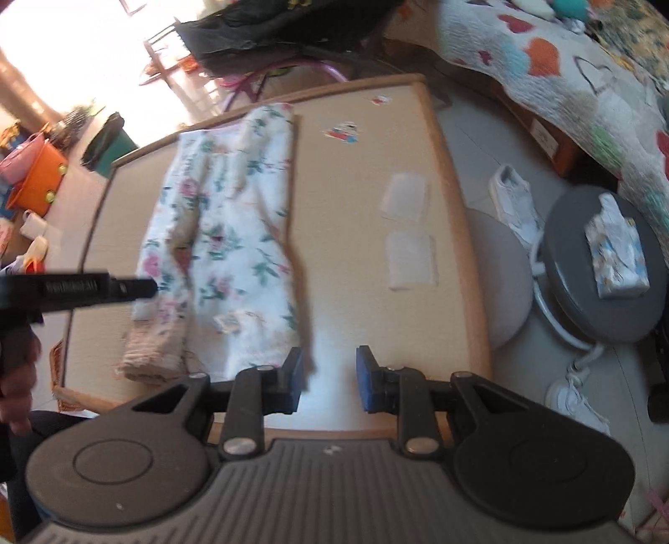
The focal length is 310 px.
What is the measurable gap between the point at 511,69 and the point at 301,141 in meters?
0.57

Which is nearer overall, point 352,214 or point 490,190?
point 352,214

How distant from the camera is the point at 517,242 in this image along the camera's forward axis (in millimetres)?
502

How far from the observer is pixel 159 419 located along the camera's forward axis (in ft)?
0.19

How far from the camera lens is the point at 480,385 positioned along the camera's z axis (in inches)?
3.23

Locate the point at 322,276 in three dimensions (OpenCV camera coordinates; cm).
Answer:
(-0.7, -0.4, 25.0)

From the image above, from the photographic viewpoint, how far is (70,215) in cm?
126.9

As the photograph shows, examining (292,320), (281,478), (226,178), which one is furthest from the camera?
(226,178)

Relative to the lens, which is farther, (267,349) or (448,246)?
(448,246)

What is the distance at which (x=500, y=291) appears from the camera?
0.48 meters

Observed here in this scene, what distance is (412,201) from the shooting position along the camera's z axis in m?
0.26

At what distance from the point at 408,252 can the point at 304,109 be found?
22.9 cm

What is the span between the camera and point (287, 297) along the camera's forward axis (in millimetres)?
223

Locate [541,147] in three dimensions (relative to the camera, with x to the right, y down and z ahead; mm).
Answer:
(644, -410, 731)

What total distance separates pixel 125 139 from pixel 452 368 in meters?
1.41

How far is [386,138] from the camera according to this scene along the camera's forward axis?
28.9 centimetres

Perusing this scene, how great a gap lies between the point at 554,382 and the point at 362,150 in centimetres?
62.0
